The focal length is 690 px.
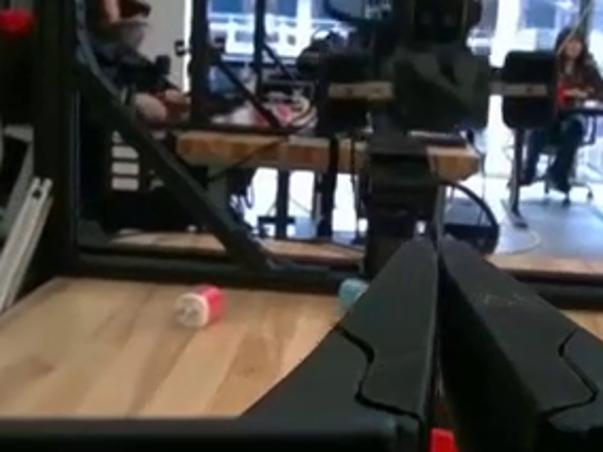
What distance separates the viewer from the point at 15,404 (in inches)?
20.94

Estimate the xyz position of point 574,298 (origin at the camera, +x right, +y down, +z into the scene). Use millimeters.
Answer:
(293, 78, 724)

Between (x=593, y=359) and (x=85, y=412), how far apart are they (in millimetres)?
504

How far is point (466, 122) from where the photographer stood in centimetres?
47.5

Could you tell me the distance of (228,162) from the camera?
173.6 cm

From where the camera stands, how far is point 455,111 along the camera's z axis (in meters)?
0.47

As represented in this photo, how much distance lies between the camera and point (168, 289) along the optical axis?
767 mm

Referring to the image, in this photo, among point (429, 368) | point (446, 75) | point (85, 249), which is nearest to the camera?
point (429, 368)

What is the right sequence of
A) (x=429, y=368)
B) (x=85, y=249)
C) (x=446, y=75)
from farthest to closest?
1. (x=85, y=249)
2. (x=446, y=75)
3. (x=429, y=368)

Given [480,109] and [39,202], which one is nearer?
[480,109]

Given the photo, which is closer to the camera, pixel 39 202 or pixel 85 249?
pixel 39 202

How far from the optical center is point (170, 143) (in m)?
1.78

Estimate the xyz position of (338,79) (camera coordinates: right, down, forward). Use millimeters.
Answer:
(29, -112, 522)

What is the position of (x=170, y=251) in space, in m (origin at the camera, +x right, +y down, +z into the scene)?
(-0.145, 0.027, 0.813)

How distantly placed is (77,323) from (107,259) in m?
0.13

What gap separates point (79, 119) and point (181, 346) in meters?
0.28

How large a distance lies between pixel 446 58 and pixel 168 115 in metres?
1.45

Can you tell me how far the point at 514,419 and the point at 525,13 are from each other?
4.22 meters

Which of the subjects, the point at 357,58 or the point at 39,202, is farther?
the point at 39,202

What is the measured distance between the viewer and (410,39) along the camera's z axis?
0.52 metres

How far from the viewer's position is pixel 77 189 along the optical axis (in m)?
0.77

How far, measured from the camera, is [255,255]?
76.9cm

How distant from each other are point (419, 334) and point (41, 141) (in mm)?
745
